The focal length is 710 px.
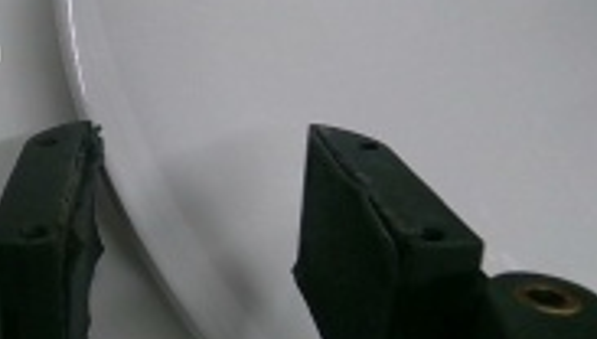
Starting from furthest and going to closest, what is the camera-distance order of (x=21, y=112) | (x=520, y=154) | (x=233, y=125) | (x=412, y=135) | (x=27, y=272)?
(x=520, y=154) > (x=412, y=135) > (x=233, y=125) > (x=21, y=112) > (x=27, y=272)

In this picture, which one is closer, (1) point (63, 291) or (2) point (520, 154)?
(1) point (63, 291)

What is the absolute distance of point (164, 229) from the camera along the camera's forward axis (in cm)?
9.9

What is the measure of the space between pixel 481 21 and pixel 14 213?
0.446ft

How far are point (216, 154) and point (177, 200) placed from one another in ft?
0.043

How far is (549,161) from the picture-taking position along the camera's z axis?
177 millimetres

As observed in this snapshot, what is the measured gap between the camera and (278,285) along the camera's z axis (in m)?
0.105

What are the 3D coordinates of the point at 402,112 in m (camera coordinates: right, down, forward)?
(0.020, -0.012, 0.153)

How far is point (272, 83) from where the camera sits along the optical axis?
0.131 m

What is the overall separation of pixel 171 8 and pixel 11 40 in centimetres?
3.0

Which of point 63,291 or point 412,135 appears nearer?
point 63,291

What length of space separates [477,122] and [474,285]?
0.098 m

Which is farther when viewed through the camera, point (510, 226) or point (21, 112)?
point (510, 226)

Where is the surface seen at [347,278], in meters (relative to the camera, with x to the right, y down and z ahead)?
(0.005, 0.013, 0.085)

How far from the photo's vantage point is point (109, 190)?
97mm

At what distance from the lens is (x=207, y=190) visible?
0.352 ft

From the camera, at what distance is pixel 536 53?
7.34 inches

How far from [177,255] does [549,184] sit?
105 mm

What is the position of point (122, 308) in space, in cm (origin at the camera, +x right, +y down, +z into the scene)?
(-2.4, 1.9, 9.5)

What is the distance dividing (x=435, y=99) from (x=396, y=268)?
0.093m

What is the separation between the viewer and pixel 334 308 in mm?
88

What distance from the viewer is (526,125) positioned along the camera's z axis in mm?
177

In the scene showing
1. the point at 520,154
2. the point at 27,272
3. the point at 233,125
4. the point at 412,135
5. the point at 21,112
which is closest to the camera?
the point at 27,272
